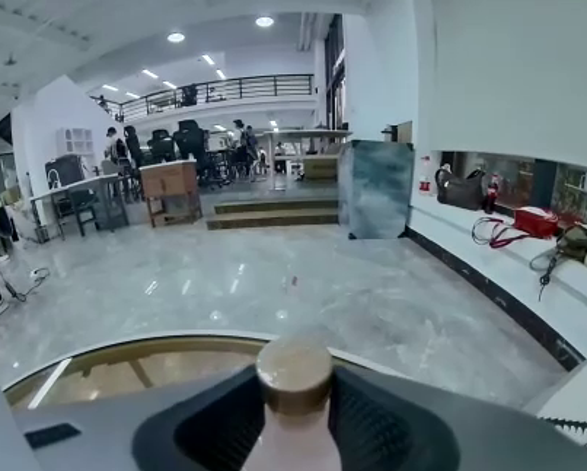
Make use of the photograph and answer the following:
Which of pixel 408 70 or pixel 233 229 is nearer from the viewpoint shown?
pixel 408 70

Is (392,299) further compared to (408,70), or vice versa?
(408,70)

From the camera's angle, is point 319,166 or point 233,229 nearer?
point 233,229

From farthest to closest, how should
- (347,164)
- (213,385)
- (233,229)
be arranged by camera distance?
(233,229) → (347,164) → (213,385)

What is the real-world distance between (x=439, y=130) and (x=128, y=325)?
233.4 centimetres

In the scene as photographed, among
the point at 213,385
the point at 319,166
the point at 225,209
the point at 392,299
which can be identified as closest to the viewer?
the point at 213,385

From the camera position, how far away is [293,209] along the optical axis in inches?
99.02

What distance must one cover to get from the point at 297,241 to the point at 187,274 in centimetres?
88.1

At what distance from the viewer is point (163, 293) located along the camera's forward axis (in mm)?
1118

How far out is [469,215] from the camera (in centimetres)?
110.8

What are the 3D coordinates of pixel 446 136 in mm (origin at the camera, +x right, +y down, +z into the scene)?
(1117, -757, 1377)

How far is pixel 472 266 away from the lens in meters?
1.03

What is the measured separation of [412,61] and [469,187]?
45.57 inches

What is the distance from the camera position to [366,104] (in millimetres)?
2498

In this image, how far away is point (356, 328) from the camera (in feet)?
2.66

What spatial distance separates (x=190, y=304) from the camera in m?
1.02

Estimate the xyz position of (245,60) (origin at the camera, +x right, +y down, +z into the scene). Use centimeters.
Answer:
(-112.8, -406.9, 443.0)

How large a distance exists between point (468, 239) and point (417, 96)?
118.1cm

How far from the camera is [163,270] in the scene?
140.2cm

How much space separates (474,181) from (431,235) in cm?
48.5

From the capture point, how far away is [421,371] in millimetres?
581

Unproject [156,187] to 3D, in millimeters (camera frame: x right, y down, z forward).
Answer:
(-1608, -587, 2374)

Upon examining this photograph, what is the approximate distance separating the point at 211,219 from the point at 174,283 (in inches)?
46.19
